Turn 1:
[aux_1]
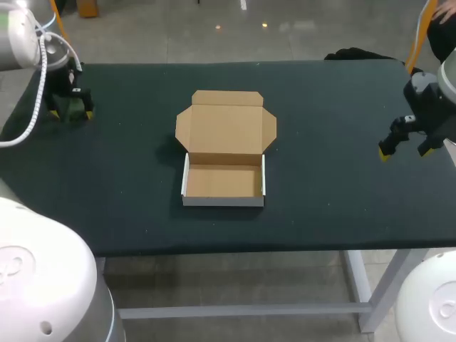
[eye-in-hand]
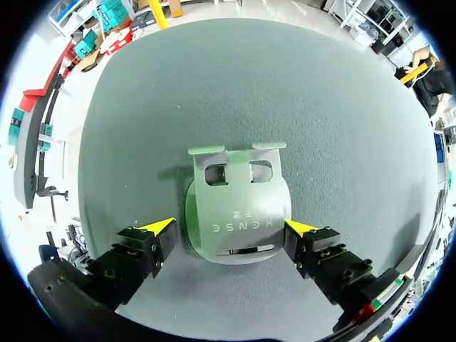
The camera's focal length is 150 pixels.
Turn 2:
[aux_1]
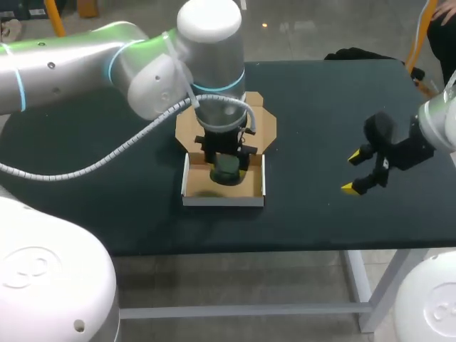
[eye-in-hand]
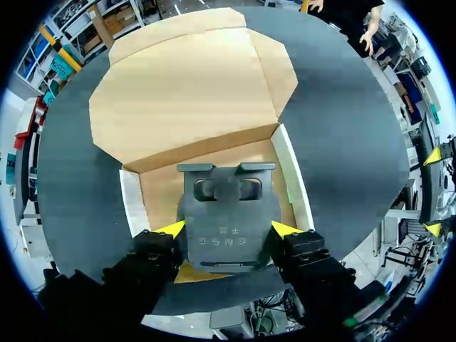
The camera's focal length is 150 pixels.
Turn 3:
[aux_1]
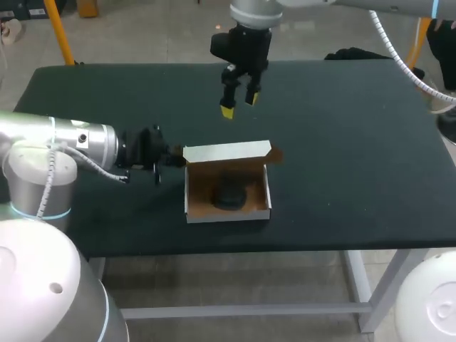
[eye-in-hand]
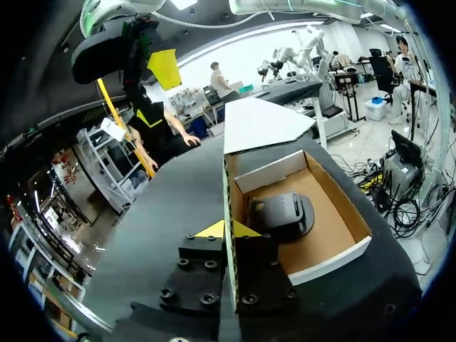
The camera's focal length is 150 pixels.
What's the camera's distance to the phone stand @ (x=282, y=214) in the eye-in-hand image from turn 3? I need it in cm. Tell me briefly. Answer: Depth: 16.6 cm.
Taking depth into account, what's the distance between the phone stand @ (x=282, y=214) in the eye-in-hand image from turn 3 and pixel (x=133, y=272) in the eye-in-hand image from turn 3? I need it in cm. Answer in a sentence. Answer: My estimate is 31.3 cm.
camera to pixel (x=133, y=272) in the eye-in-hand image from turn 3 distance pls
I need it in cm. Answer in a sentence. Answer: It's 20.7 cm away.
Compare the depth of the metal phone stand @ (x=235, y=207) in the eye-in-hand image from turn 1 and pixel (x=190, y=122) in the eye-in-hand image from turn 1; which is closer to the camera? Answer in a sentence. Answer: The metal phone stand @ (x=235, y=207) in the eye-in-hand image from turn 1 is closer to the camera.
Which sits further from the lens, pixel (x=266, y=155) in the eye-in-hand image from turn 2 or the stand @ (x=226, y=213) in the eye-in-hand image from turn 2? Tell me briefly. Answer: pixel (x=266, y=155) in the eye-in-hand image from turn 2
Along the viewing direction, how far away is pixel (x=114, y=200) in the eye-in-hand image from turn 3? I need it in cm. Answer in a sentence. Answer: I'd estimate 251.3 cm.
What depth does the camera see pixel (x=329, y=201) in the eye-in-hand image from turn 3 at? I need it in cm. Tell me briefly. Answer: Roughly 17.6 cm from the viewpoint.
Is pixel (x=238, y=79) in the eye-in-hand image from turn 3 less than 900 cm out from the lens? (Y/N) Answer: Y
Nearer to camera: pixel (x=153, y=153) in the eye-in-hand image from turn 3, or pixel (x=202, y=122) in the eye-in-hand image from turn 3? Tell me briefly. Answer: Pixel (x=153, y=153) in the eye-in-hand image from turn 3, I think.
